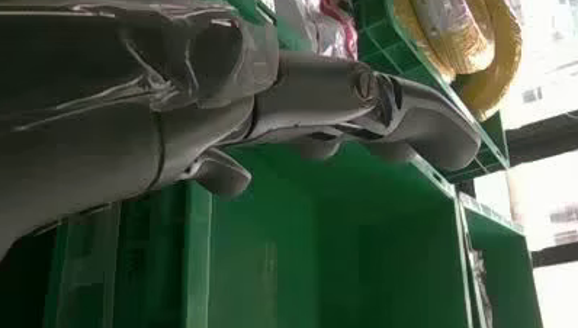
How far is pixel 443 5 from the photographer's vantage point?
69.4 centimetres

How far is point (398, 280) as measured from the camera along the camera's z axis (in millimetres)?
628

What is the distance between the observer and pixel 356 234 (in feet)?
2.20

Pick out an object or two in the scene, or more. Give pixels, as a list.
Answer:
- box [327, 314]

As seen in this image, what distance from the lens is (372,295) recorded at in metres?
0.64
